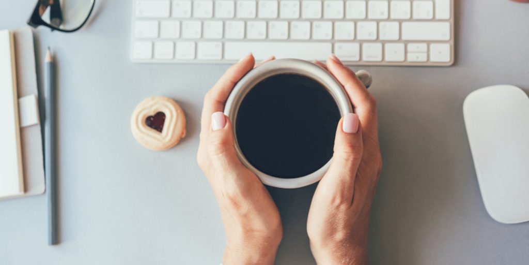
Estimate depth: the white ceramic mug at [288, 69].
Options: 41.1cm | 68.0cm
41.1cm
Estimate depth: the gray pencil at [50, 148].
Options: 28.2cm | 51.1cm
51.1cm
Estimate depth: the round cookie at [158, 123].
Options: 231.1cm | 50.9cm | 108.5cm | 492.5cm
50.9cm
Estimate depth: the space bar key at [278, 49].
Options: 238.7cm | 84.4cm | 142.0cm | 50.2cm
50.2cm
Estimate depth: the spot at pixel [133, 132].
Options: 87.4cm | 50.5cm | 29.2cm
50.5cm
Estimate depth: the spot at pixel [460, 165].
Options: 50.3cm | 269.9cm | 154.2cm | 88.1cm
50.3cm
